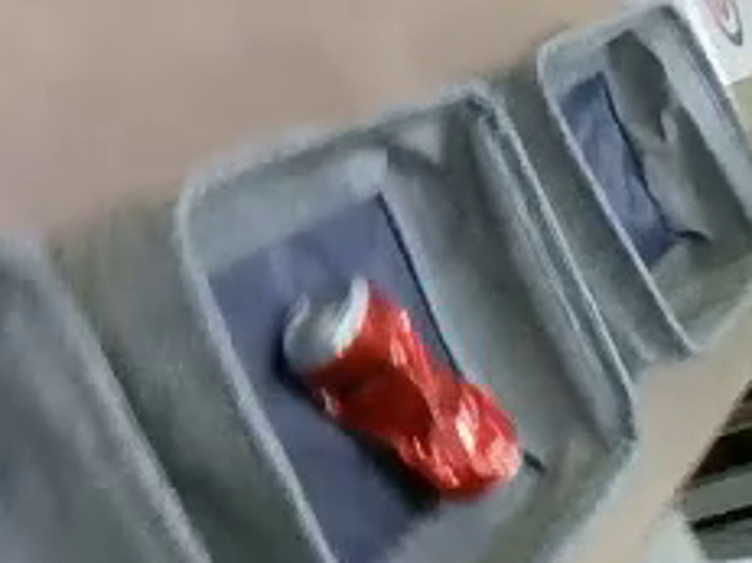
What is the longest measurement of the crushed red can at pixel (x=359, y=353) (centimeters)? about 13.0 centimeters
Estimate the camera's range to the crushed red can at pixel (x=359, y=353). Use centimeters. about 51.7 centimeters
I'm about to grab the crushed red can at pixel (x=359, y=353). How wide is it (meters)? about 0.049 meters
